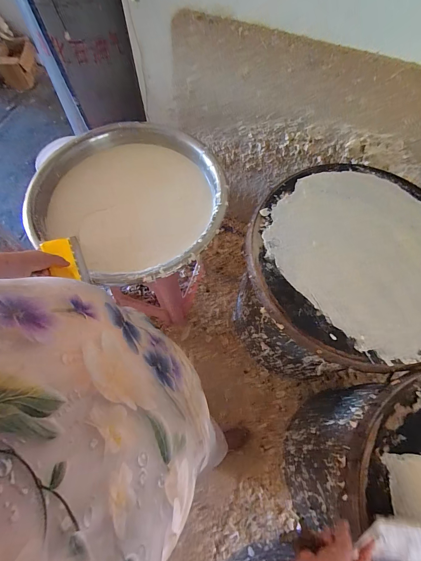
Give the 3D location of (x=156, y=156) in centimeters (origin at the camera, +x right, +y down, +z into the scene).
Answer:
(-17.5, -40.1, 95.5)

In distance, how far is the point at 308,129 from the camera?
1046 millimetres

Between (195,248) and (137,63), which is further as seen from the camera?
(137,63)

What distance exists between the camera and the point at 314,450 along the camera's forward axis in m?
0.876

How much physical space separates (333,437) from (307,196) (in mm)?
667

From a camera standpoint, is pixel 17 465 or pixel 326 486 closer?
pixel 17 465

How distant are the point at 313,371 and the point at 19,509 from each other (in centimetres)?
97.7

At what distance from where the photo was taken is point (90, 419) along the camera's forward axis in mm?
228

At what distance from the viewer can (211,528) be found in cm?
109.5

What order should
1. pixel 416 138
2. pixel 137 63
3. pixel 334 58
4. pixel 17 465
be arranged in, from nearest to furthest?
pixel 17 465 < pixel 334 58 < pixel 416 138 < pixel 137 63

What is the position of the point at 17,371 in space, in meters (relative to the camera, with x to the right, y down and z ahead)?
(-0.137, 0.064, 0.209)

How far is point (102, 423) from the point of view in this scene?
0.233m

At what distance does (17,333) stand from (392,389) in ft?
2.365

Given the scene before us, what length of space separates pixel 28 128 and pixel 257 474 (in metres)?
2.118

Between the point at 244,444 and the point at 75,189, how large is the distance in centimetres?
114.0

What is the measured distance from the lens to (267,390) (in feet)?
4.232

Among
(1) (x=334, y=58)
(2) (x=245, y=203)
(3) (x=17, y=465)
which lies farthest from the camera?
(2) (x=245, y=203)

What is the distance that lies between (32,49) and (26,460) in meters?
2.272

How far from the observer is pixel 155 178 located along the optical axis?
93.4 centimetres

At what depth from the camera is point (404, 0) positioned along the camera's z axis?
0.884 m

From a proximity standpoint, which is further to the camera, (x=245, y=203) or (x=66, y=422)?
(x=245, y=203)

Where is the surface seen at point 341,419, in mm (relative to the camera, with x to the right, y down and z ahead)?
(358, 380, 803)

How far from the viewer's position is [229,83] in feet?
3.319
